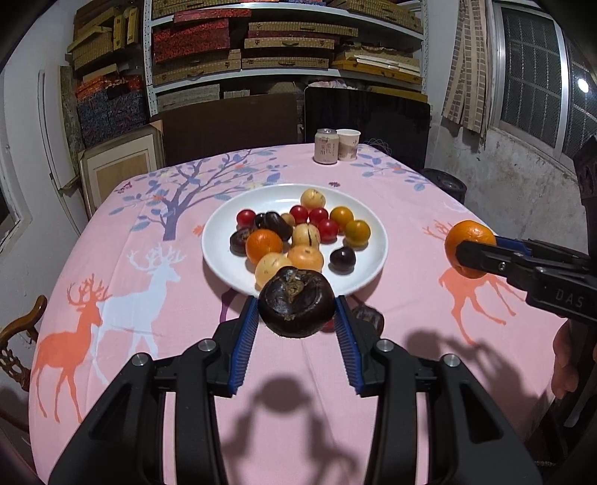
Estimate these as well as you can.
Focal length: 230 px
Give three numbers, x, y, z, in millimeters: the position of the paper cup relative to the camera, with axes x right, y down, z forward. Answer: (147, -295, 563)
